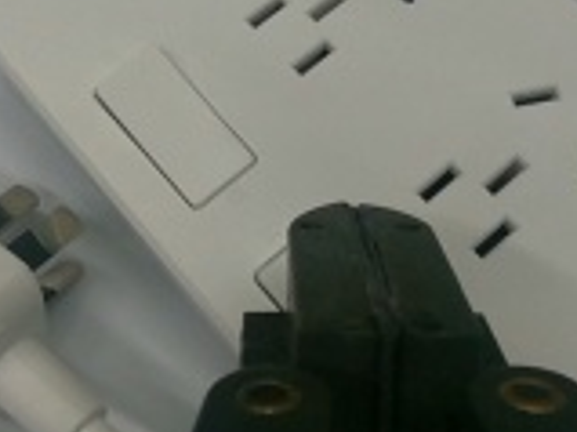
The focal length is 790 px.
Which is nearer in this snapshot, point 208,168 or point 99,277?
point 208,168

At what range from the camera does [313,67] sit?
0.452 ft

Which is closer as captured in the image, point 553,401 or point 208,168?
point 553,401

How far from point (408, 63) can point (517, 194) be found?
29 mm

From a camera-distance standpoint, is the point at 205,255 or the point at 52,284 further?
the point at 52,284

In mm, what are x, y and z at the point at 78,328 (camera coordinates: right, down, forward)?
(-40, 21, 150)

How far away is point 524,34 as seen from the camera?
138mm

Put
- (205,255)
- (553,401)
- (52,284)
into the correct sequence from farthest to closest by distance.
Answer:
(52,284)
(205,255)
(553,401)

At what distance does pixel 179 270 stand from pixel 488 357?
6.3 cm

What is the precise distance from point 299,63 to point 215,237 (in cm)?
3.4

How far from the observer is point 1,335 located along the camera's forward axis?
121 mm

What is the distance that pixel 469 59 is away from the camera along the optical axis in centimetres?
13.7

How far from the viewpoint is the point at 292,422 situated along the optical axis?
0.222ft

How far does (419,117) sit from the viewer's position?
0.134 meters

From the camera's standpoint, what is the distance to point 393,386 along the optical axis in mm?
76

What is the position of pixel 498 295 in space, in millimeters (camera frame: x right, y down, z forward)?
(33, 13, 124)

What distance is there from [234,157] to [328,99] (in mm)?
19

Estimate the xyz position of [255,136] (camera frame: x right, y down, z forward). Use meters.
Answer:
(-0.006, -0.013, 0.134)

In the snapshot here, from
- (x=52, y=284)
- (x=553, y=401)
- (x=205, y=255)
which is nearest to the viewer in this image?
(x=553, y=401)

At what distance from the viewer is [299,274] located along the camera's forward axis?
3.37 inches

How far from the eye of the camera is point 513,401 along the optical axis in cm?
7.1

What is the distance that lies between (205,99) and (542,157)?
0.058m
